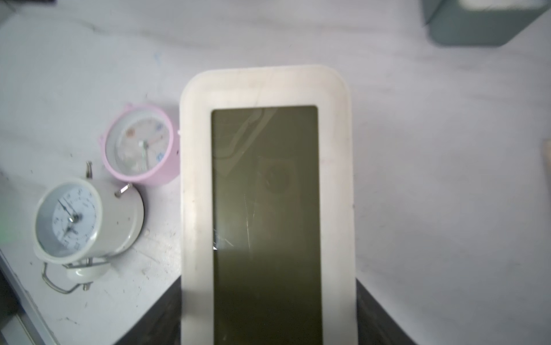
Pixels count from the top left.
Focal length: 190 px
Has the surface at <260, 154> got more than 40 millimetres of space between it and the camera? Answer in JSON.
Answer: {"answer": true}
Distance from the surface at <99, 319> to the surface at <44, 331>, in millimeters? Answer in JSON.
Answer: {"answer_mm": 59}
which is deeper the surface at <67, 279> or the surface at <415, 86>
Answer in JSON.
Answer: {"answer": "surface at <415, 86>"}
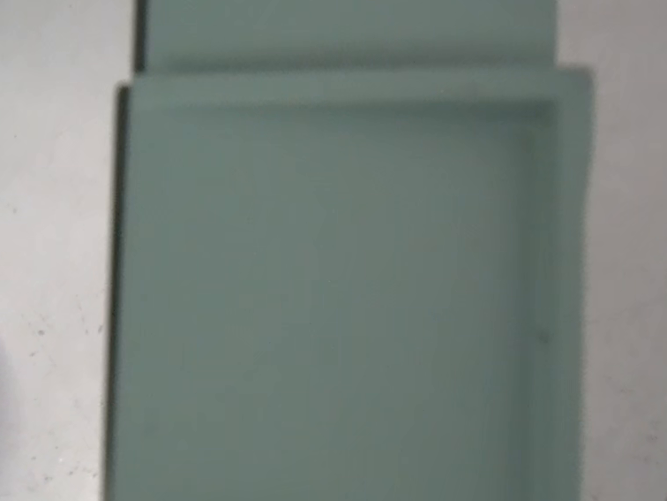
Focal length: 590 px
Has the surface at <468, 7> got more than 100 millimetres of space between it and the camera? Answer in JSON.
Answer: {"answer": false}
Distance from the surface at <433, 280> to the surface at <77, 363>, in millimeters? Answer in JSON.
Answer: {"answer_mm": 149}
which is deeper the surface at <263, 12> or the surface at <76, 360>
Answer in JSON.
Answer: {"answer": "surface at <76, 360>"}
